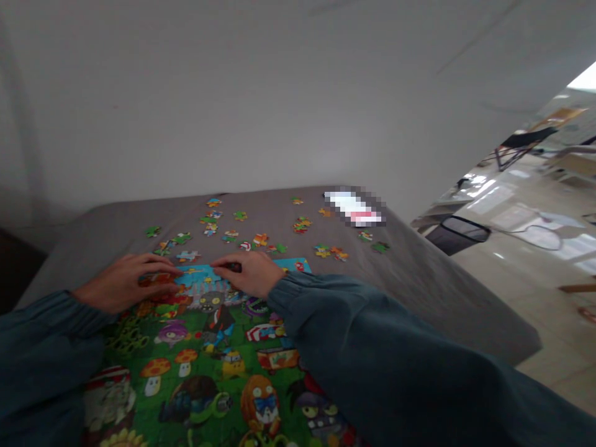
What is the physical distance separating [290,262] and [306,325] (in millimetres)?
149

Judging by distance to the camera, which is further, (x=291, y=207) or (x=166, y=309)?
(x=291, y=207)

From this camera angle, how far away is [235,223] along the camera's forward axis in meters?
0.407

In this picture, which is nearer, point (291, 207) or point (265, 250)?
point (265, 250)

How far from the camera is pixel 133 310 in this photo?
23.6 cm

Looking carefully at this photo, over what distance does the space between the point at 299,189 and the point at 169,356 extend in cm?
51.4

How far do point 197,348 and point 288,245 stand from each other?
0.793ft

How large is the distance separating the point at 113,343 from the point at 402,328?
0.333 meters

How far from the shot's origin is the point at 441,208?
134.6 cm

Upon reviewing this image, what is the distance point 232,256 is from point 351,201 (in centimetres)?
37.7

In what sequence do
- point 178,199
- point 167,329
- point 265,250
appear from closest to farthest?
point 167,329 < point 265,250 < point 178,199

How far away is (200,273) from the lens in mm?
302

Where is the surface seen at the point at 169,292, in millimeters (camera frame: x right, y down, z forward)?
(-186, 134, 260)

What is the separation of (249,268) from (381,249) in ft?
0.915

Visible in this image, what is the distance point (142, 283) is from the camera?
0.896ft

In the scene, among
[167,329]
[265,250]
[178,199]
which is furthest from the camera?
[178,199]

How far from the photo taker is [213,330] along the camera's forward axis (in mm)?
239

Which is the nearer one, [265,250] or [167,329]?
[167,329]

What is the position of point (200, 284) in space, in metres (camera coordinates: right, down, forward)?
(-0.151, 0.126, 0.288)

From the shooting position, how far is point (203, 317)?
249 mm

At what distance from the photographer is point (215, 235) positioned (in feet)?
1.216

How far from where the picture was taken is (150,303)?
24.7 centimetres

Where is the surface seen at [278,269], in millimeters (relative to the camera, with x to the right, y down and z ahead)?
(-28, 86, 275)
